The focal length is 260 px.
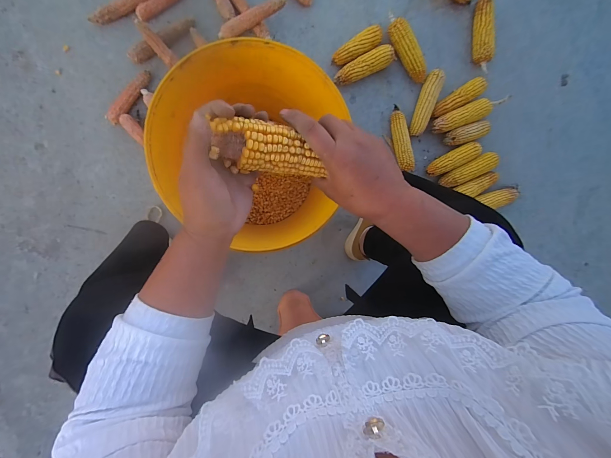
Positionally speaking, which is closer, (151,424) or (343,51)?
(151,424)

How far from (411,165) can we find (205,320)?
25.80 inches

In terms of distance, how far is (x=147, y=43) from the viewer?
61.3cm

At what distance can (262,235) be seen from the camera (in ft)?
1.608

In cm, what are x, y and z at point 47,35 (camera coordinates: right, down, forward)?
(-60.1, -44.9, 61.6)

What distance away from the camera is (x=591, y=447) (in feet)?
0.469

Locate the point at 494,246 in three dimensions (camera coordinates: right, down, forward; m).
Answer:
(0.193, 0.018, 0.270)

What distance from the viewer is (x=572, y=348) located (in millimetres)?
207

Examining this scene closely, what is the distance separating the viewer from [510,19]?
0.751m

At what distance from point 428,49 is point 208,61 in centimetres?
67.4

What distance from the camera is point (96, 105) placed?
0.640 meters

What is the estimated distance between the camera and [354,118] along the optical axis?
742 millimetres

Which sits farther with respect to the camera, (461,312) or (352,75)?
(352,75)

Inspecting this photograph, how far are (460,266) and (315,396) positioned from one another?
0.625 ft

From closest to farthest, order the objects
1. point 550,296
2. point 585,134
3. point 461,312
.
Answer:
point 550,296, point 461,312, point 585,134

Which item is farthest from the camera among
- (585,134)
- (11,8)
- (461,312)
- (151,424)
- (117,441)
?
(585,134)

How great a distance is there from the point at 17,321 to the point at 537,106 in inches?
59.24

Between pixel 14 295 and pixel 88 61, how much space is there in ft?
1.947

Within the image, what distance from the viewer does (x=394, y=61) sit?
71.6 centimetres

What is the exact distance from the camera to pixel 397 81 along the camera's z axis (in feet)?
2.385

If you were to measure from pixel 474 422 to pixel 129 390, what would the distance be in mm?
268

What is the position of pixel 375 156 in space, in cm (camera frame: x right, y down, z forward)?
(7.2, -7.5, 27.2)

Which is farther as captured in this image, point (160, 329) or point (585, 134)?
point (585, 134)
